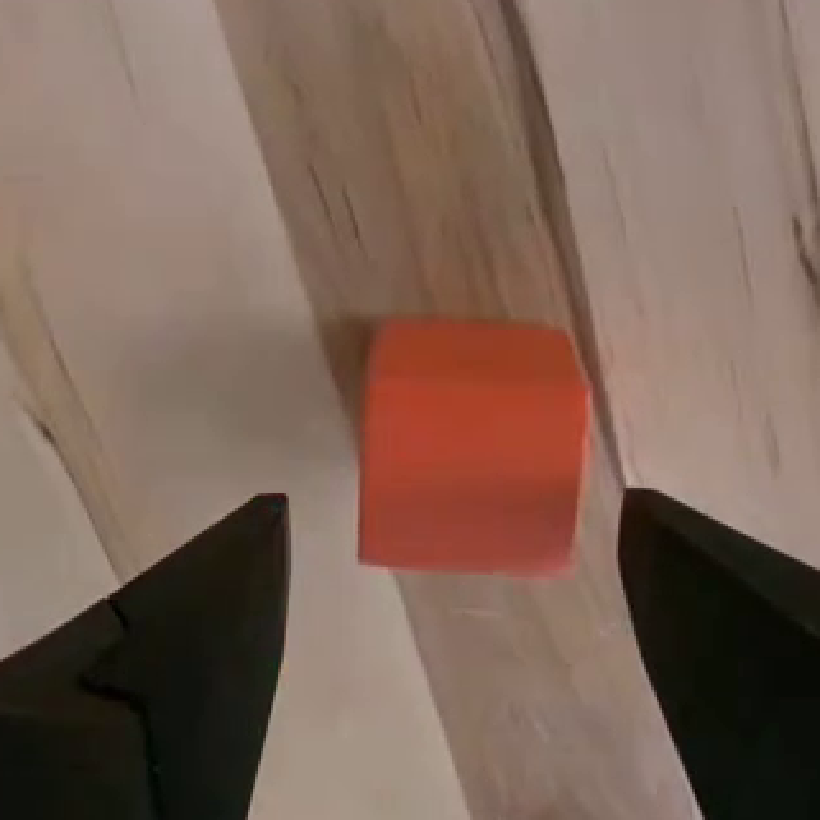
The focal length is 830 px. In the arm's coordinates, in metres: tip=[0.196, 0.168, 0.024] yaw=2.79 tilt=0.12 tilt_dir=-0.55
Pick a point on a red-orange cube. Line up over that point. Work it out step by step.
Red-orange cube: at (476, 389)
Spot straight below the gripper: (466, 512)
Gap right in the picture ≈ 0.000 m
Gap up in the picture ≈ 0.017 m
Picture right, in the arm's axes = (cos(yaw), sin(yaw)) = (cos(2.79), sin(2.79)) = (-0.939, 0.344)
Picture up, in the arm's axes = (-sin(yaw), cos(yaw)) = (-0.344, -0.939)
Move = gap right × picture right + gap up × picture up = 0.000 × (-0.939, 0.344) + 0.017 × (-0.344, -0.939) = (-0.006, -0.016) m
Target = tip + move = (0.196, 0.168) + (-0.006, -0.016) = (0.190, 0.152) m
Length of the move = √((-0.006)² + (-0.016)²) = 0.017 m
Lined up before the move (within 0.02 m)? 0.017 < 0.02, so yes
